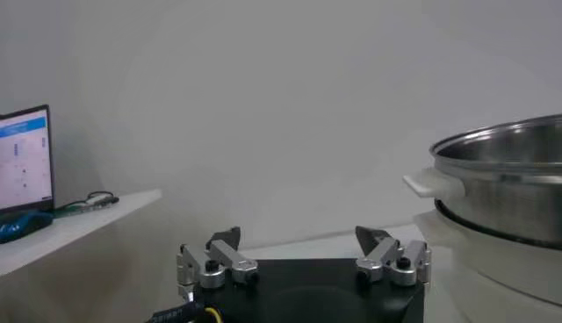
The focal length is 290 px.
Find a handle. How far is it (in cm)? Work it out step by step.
Pixel: (432, 184)
Endpoints: (406, 183), (462, 183)
Apparent size = 462 − 406 = 56 px
Physical size ≈ 6.4 cm
Distance from the camera = focal length × physical size ÷ apparent size = 290 × 6.4 ÷ 56 = 33.1 cm
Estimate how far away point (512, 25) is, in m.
0.59
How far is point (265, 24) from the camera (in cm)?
65.4
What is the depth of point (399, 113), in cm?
64.9
